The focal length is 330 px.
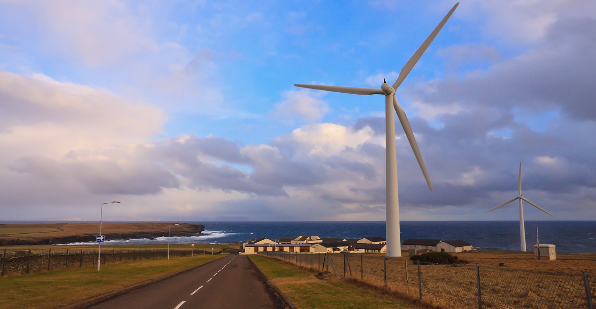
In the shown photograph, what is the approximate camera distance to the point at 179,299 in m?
16.6

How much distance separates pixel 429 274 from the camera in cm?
3153

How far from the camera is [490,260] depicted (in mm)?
60125

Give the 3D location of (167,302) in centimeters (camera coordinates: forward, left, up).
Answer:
(1584, 625, -707)

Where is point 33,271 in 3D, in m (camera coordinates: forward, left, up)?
(30.48, 24.33, -10.74)

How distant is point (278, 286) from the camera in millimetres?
20938

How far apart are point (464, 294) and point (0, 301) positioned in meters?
24.1

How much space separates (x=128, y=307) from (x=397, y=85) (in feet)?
86.8

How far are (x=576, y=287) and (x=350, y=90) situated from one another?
22.6m

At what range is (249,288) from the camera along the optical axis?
2081cm

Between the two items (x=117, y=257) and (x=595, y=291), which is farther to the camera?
(x=117, y=257)

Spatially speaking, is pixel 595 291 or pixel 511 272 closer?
pixel 595 291

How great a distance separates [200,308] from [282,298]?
434 centimetres

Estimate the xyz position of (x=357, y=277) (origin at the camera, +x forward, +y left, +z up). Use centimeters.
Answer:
(2097, -379, -780)

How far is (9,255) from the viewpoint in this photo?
97.0 feet

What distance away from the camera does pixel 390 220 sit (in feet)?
86.5

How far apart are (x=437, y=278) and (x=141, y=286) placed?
935 inches

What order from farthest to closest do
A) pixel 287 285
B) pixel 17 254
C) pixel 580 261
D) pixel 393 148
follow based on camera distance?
pixel 580 261
pixel 17 254
pixel 393 148
pixel 287 285

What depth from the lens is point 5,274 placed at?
27141mm

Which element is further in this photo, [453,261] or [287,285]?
[453,261]

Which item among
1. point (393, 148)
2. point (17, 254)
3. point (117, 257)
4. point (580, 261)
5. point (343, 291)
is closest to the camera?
point (343, 291)

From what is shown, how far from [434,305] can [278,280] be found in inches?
557

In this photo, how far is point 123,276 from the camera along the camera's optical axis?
27984 mm
